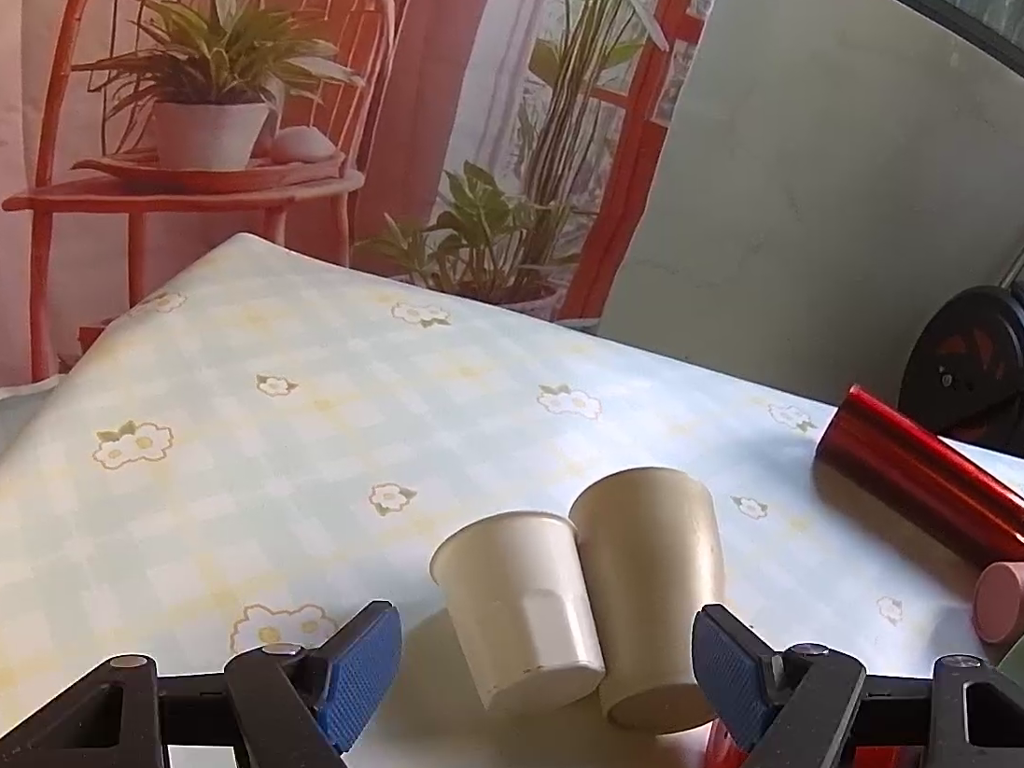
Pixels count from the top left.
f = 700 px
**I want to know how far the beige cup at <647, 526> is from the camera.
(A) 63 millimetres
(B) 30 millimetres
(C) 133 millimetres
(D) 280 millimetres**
(D)

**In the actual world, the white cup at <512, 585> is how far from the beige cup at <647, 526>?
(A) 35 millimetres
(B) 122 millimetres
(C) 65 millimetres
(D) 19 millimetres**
(C)

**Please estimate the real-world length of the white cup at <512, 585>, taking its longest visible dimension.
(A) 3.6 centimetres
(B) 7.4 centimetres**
(B)

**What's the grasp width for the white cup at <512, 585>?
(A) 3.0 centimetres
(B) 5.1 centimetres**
(B)

